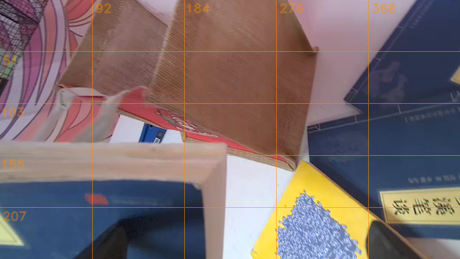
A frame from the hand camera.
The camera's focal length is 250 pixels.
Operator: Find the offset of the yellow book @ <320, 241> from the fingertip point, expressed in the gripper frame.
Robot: Move the gripper 0.083 m right, 0.183 m down and 0.124 m forward.
